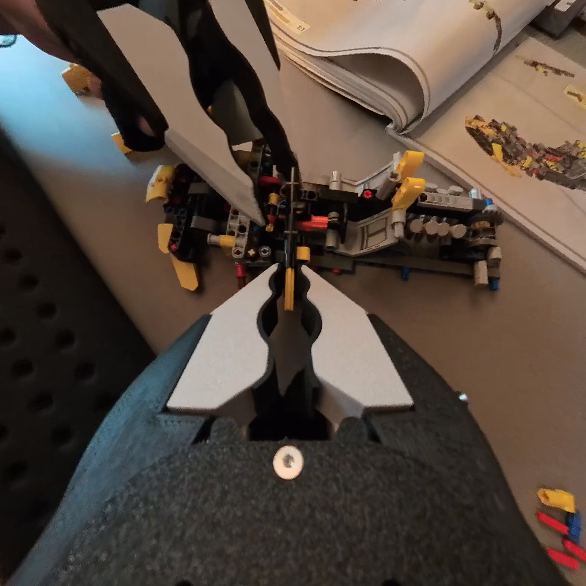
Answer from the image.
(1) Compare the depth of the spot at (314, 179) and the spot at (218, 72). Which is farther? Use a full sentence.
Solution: Comparing how far the spot at (314, 179) and the spot at (218, 72) are from the camera, the farther is the spot at (314, 179).
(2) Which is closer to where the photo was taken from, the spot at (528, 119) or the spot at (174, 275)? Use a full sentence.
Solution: Of the two, the spot at (528, 119) and the spot at (174, 275), the one nearest the camera is the spot at (174, 275).
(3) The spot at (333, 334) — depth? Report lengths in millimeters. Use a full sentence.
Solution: From where the picture was taken, the spot at (333, 334) is about 86 millimeters away.
